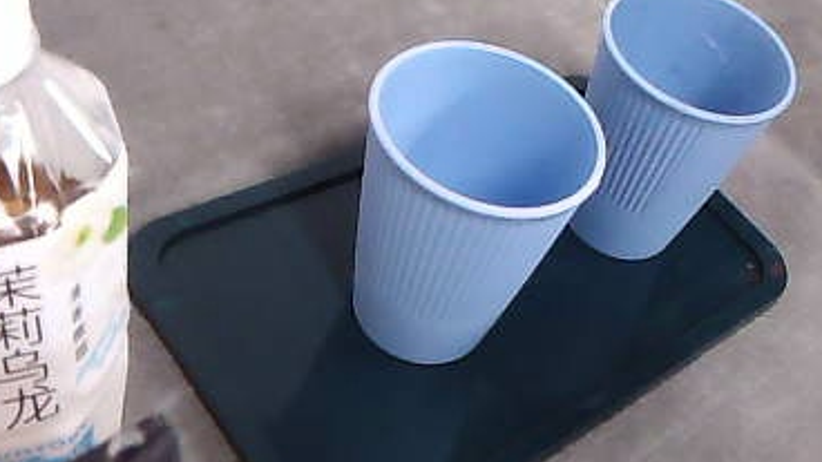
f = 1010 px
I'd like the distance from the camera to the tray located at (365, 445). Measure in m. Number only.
0.374
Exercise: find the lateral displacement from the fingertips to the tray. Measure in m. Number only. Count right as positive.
-0.072
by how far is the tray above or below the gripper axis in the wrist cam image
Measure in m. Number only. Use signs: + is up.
-0.146
